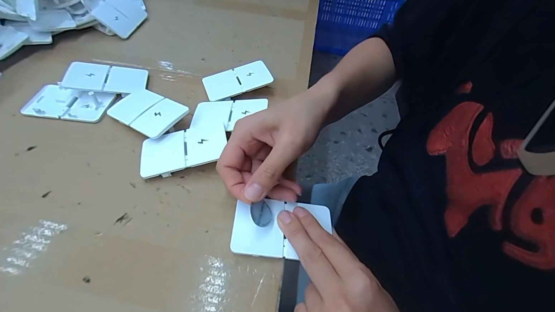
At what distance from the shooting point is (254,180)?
0.223 metres

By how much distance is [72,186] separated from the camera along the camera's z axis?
25.4 cm

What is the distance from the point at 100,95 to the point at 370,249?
14.55 inches

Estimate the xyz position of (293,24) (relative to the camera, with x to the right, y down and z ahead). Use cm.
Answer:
(3.0, -24.7, 50.7)

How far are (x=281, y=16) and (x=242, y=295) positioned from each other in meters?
0.499

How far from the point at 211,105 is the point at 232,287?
0.207 meters

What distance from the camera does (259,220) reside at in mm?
223

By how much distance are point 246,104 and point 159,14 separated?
30.7cm

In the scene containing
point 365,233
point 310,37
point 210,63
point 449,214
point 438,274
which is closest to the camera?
point 449,214

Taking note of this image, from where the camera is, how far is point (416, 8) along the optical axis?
32.8cm

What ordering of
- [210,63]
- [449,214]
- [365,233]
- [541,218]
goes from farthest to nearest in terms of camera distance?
[210,63] → [365,233] → [449,214] → [541,218]

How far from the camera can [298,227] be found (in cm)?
22.4

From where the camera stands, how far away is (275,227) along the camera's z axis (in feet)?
0.779

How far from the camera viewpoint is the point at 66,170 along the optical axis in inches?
10.43

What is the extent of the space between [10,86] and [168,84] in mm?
189

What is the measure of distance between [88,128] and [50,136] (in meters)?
0.037

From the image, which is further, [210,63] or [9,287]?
[210,63]

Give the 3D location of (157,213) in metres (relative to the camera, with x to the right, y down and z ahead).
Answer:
(-0.109, 0.052, 0.244)

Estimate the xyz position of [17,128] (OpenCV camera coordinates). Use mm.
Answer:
(-283, -29, 293)

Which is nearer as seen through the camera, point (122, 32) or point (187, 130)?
point (187, 130)

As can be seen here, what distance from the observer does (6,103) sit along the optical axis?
31.5cm

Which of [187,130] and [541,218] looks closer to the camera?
[541,218]

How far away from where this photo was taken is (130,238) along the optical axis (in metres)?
0.228
